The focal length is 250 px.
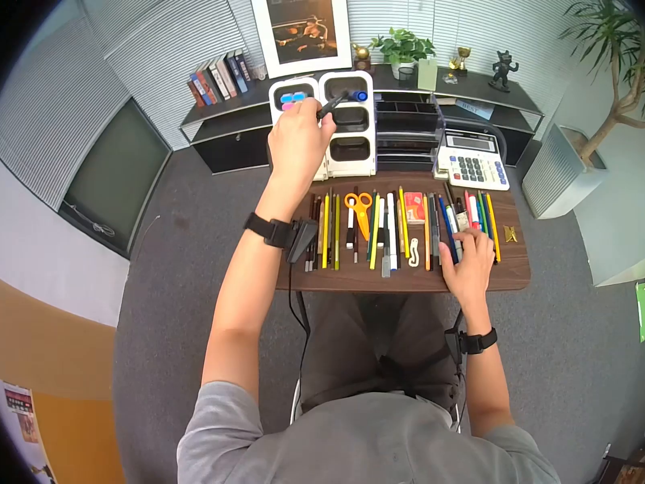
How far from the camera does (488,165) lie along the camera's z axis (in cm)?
47.3

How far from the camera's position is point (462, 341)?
375 mm

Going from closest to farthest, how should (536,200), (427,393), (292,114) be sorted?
(292,114)
(427,393)
(536,200)

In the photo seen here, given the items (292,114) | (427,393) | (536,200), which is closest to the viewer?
(292,114)

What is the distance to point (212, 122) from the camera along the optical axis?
1399mm

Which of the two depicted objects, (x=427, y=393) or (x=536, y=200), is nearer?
(x=427, y=393)

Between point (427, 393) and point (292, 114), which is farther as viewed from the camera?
point (427, 393)

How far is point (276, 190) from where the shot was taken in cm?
31.4

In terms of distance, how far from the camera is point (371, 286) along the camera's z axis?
1.407 ft

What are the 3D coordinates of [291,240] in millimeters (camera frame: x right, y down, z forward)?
(-44, -2, 349)

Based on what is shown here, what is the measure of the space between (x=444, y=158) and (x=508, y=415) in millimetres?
553

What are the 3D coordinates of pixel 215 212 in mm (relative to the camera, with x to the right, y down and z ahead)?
(-707, -200, 1522)

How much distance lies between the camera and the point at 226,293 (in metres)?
0.31

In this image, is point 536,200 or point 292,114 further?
point 536,200

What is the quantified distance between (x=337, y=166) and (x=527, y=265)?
467mm

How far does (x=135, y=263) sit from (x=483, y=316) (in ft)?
6.88

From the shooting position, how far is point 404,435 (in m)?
0.23

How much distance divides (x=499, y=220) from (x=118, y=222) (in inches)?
84.43

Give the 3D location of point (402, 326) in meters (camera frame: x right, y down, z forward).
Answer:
(0.206, 0.220, 0.592)

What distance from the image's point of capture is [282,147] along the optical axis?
11.77 inches

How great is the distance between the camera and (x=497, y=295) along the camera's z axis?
986mm

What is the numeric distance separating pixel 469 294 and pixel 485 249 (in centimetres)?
8.5

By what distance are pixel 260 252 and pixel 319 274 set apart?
0.17 metres
